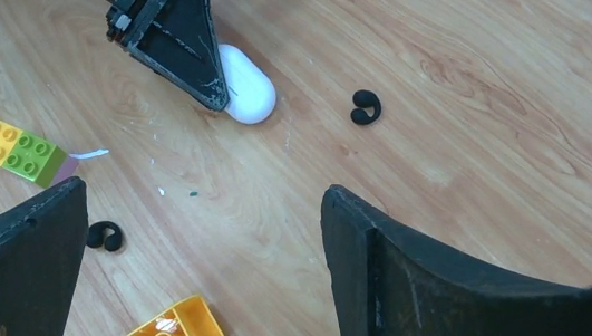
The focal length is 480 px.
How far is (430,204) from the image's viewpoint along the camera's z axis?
0.352 m

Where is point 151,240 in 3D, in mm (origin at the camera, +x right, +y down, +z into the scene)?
(-106, 53, 343)

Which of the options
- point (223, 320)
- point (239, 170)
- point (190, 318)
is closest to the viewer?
point (190, 318)

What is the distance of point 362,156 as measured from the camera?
364mm

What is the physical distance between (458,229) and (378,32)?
167mm

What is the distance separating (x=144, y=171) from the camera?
36.2cm

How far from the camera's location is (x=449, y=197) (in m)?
0.353

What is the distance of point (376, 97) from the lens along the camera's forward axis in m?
0.371

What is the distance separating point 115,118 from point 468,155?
273mm

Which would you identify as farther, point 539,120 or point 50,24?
point 50,24

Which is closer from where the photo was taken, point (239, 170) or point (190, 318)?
point (190, 318)

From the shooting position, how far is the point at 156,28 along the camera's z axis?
0.998 ft

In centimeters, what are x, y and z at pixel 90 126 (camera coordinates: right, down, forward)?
(-17.0, -3.4, 37.5)

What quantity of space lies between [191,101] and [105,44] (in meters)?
0.104

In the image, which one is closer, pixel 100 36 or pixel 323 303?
pixel 323 303

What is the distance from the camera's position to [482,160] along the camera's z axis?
0.363m

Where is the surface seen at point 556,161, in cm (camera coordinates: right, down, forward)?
(17.8, -0.6, 36.2)

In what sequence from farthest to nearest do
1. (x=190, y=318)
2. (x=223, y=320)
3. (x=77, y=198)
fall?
(x=223, y=320) > (x=190, y=318) > (x=77, y=198)

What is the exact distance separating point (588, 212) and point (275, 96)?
22.3 centimetres

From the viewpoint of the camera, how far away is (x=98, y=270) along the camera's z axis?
335mm

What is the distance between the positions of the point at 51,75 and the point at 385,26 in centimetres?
29.1

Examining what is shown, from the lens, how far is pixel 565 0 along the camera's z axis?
409mm

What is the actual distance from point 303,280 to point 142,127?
0.567 ft
